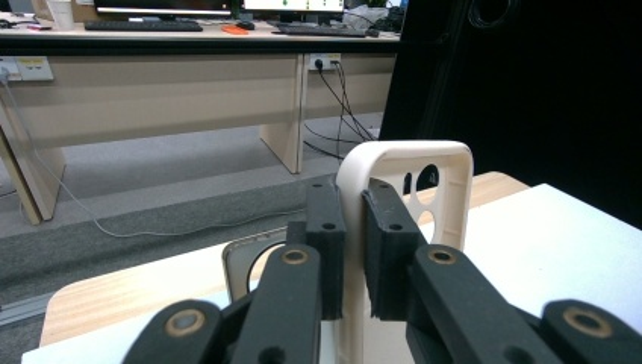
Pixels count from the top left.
**Question:** How far from the surface at [176, 249] is the surface at [486, 161] in meters?
**Answer:** 1.33 meters.

**Question:** Which of the surface at [41, 120] or the surface at [299, 138] is the shorter distance from the camera?
**Answer:** The surface at [41, 120].

**Question:** Tell me the distance between the camera and the surface at [486, 161]. I need it in meters.
**Answer:** 1.34 meters.

**Question:** Tell me if the surface at [176, 249] is nearer to the camera than 2 meters. Return a boolean.
**Answer:** True

**Question:** Estimate the distance between the camera and the surface at [570, 190]. I need it in meters.
**Answer:** 1.08 meters.

